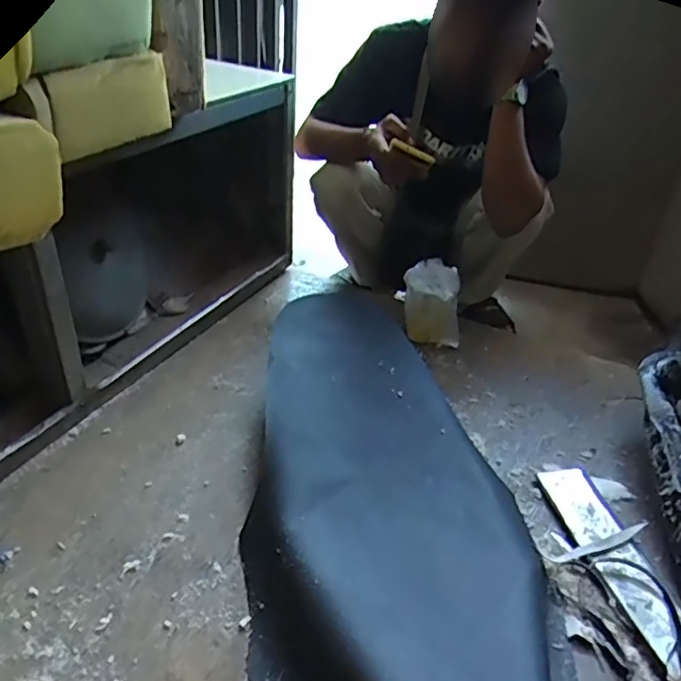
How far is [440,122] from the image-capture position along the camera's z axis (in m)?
1.173

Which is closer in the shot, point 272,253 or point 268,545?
point 268,545

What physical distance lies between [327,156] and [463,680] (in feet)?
3.030

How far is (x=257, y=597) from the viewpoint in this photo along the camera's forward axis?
2.186ft

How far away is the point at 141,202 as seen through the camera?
105.5 centimetres

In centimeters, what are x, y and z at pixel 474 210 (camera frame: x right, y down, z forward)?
(26.7, -25.7, 119.0)

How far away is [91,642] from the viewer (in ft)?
2.064

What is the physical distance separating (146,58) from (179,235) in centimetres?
43.1

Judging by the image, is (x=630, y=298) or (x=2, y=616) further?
(x=630, y=298)

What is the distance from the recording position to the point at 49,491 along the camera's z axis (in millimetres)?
786

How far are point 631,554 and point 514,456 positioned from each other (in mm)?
210

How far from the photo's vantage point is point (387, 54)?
42.18 inches

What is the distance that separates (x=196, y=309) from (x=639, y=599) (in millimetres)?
811

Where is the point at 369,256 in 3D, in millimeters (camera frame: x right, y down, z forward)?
(66, -194, 1376)

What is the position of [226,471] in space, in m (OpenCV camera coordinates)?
(-0.158, 0.182, 0.834)

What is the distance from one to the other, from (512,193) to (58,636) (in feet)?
2.970

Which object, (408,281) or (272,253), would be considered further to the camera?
(272,253)

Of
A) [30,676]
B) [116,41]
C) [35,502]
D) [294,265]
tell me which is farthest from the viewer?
[294,265]

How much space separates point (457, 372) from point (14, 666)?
75.9 cm

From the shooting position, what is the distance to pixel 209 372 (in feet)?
3.336

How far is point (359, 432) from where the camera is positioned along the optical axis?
0.823m

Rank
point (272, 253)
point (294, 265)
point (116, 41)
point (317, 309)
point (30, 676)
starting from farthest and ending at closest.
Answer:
point (294, 265)
point (272, 253)
point (317, 309)
point (116, 41)
point (30, 676)

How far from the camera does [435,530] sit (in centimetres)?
71.3
